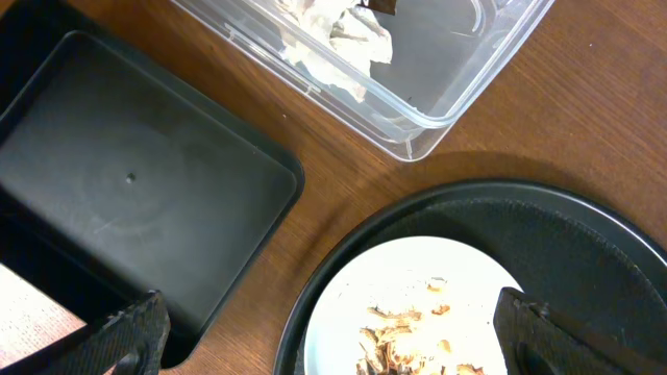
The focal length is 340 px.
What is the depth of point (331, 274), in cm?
27.6
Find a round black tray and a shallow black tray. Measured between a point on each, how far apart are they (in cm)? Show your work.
Round black tray: pixel (585, 261), depth ~ 28.8 cm
Shallow black tray: pixel (151, 191), depth ~ 28.9 cm
Gap in the image plane ~ 37.7 cm
Depth gap = 28.9 - 28.8 = 0.1 cm
Distance = sqrt(gap in the image plane**2 + depth gap**2) = sqrt(37.7**2 + 0.1**2) = 37.7 cm
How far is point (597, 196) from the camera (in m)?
0.297
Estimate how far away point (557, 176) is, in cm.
29.9
